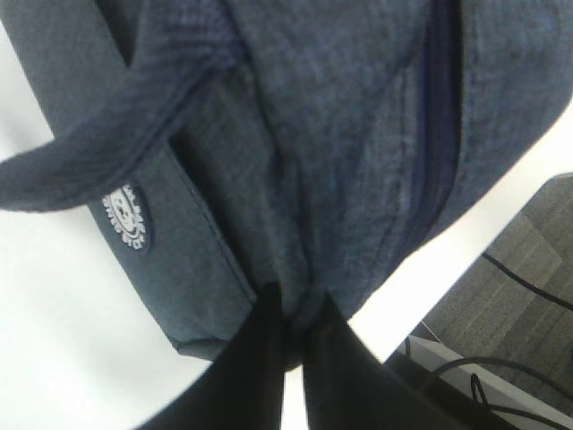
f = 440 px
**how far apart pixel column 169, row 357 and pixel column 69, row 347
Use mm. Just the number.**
48

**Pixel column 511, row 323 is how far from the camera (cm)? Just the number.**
119.2

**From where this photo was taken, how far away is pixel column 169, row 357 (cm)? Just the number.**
22.6

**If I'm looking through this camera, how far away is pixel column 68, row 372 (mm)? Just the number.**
213

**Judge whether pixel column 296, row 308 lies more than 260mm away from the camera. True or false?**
false

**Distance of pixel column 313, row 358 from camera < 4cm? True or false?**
false

